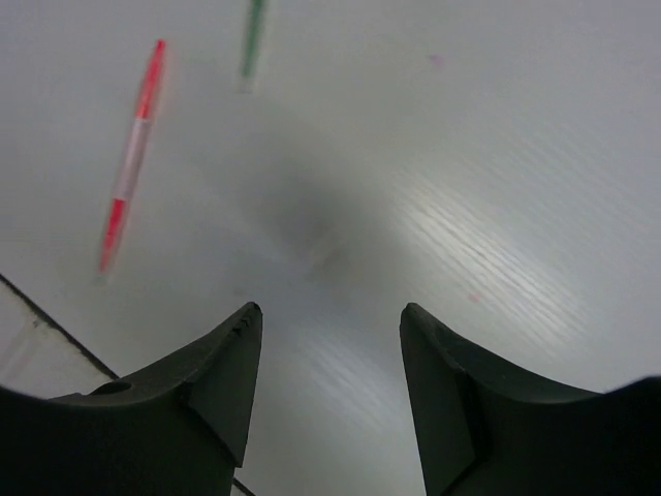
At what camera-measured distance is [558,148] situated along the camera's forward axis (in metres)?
0.21

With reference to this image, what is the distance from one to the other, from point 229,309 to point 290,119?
114 millimetres

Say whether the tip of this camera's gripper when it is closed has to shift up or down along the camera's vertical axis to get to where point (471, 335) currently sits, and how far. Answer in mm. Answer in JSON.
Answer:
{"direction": "down", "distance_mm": 23}

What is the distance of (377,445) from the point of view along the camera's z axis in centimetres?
23.4

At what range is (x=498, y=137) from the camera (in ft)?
0.70

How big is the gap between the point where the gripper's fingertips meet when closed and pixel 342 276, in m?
0.08

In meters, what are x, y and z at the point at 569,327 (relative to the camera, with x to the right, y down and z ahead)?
(0.127, 0.041, 0.218)

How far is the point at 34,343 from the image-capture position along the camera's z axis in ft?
0.82

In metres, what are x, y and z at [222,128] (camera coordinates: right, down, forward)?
(-0.064, -0.069, 0.229)

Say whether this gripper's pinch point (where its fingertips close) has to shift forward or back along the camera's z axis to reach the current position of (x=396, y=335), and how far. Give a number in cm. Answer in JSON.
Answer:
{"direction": "forward", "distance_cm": 7.9}

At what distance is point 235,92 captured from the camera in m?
0.23

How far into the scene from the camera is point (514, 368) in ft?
0.29

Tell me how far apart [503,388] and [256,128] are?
19.5 centimetres

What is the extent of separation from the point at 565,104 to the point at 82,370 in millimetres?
316

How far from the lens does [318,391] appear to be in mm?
235

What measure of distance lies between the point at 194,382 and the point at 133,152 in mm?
198

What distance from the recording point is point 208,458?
0.281 ft

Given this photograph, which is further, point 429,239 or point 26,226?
point 26,226

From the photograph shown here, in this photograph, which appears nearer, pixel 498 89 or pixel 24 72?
pixel 498 89

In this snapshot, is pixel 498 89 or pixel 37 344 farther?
pixel 37 344

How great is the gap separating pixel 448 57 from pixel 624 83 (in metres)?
0.09

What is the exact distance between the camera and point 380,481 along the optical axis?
0.23 m

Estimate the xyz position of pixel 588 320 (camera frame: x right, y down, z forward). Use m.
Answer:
(0.136, 0.038, 0.217)

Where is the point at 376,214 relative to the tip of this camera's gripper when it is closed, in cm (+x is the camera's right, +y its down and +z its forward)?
(2.5, -4.3, 7.6)

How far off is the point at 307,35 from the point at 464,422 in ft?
0.69
